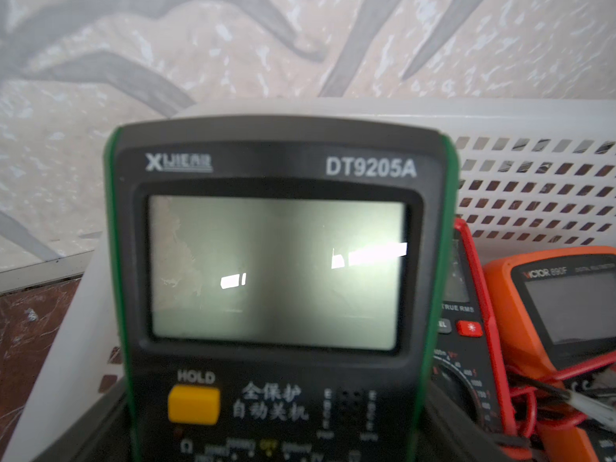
(1) How much left-right adjustment before the fingers are lined up with the basket at [550, 125]?
A. 14.7cm to the left
B. 14.7cm to the right
Solution: B
(2) Up or down in the image to point at the basket at [550, 125]?
A. up
B. down
Solution: A
